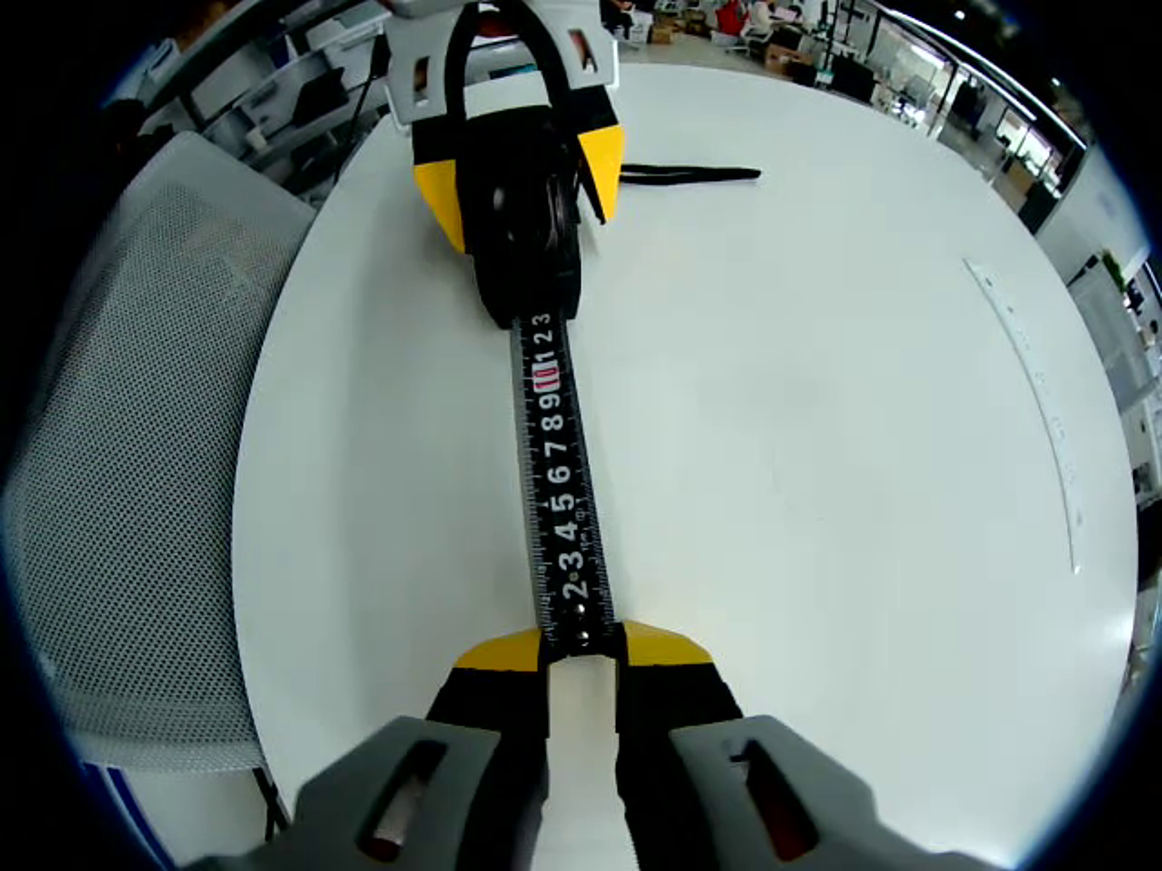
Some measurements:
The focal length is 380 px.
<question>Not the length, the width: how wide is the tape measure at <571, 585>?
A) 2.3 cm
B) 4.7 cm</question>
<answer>A</answer>
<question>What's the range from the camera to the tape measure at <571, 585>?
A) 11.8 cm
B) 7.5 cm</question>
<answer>A</answer>
